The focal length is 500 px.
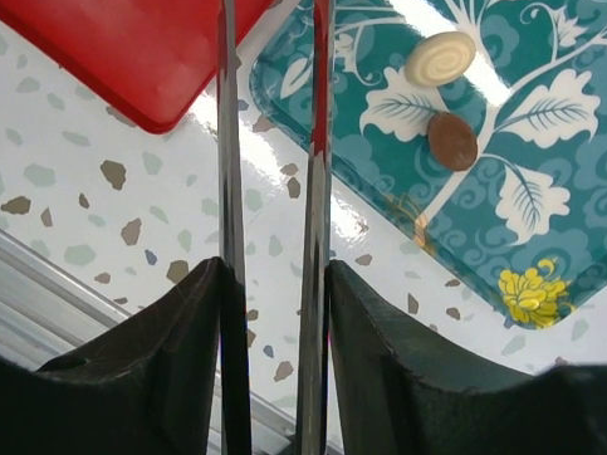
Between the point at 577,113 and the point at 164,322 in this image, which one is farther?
the point at 577,113

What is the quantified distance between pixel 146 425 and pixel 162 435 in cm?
1.0

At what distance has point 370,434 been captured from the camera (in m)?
0.083

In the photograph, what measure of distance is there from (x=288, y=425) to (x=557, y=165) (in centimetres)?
27.1

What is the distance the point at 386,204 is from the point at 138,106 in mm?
160

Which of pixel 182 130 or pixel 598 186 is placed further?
pixel 598 186

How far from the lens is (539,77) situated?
0.284 m

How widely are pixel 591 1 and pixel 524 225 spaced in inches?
5.27

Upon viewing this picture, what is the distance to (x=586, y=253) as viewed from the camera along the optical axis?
33.8cm

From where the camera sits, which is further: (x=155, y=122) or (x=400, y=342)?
(x=155, y=122)

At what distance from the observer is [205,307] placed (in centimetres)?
11.2

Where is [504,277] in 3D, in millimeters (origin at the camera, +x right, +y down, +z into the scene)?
(136, 33, 342)

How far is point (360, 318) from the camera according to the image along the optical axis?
0.098 meters

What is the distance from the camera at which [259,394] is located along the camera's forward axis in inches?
15.01

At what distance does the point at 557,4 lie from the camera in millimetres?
268

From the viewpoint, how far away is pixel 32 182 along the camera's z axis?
30.0 centimetres

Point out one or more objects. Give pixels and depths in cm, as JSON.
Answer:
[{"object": "teal tray", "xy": [569, 156], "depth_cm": 30.7}]

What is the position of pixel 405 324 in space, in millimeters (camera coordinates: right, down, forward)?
(19, 18, 95)
